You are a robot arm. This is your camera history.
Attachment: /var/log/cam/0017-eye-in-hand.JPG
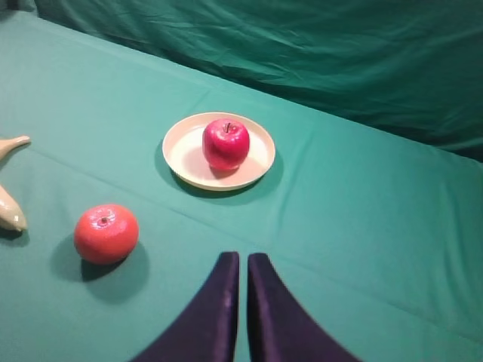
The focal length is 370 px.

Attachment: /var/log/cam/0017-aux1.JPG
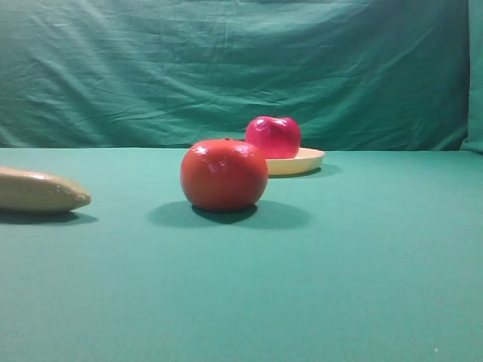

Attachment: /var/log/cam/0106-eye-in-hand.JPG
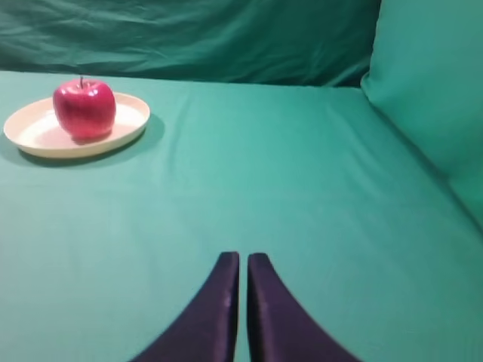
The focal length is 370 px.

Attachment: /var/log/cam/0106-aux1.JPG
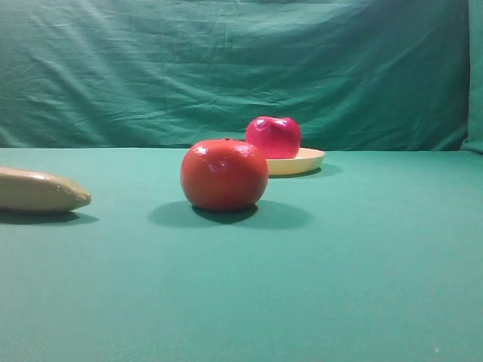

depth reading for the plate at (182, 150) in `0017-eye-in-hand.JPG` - 62.5 cm
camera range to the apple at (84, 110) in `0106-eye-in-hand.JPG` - 46.3 cm
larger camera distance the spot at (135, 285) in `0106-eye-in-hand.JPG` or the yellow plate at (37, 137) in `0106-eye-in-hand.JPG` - the yellow plate at (37, 137) in `0106-eye-in-hand.JPG`
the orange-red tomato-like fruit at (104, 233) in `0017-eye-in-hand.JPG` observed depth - 44.1 cm
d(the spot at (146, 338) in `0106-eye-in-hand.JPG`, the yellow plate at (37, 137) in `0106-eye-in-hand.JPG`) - 35.3 cm
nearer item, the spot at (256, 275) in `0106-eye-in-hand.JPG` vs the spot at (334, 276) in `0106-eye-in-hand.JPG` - the spot at (256, 275) in `0106-eye-in-hand.JPG`
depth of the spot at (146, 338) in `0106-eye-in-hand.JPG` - 26.6 cm
